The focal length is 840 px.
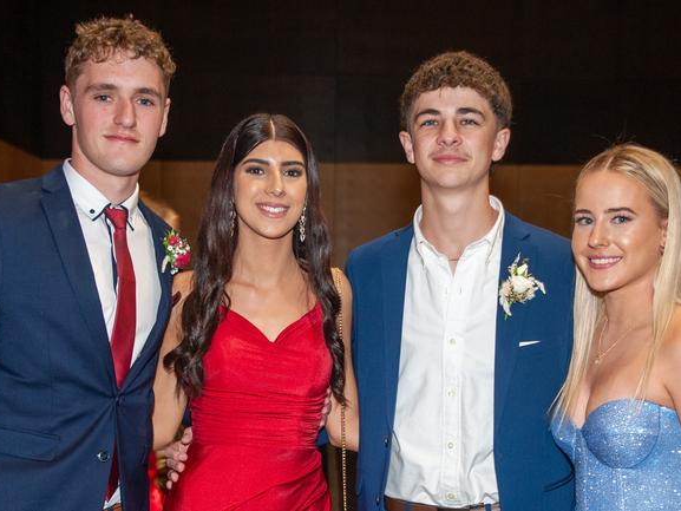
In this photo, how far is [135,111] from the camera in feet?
9.12

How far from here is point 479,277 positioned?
10.4 feet

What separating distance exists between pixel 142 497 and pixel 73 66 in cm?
146

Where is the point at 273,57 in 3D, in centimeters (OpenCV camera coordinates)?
(-75, -220, 928)

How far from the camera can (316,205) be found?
3488 millimetres

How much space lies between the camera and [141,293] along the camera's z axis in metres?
2.80

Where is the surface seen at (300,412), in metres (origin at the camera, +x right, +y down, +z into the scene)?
(-0.15, 0.60, 3.21)

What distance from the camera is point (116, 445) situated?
103 inches

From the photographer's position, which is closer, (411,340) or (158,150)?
(411,340)

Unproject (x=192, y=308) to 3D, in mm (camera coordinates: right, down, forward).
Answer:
(-577, 208, 3278)

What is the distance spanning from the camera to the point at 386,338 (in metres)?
3.16

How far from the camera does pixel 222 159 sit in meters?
3.39

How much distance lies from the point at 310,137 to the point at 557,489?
6.83m

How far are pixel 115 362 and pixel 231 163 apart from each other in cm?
106

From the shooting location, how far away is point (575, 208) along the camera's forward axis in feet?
9.49

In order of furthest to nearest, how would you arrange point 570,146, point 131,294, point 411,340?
point 570,146, point 411,340, point 131,294

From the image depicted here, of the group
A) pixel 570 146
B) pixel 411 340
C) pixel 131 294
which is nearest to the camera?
pixel 131 294

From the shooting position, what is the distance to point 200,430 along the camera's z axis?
10.5 feet

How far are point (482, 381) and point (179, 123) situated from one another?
23.0 feet

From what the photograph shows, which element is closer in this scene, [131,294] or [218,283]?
[131,294]

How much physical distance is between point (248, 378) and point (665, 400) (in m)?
1.49

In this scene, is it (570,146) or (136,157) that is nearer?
(136,157)

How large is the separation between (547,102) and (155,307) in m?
7.35
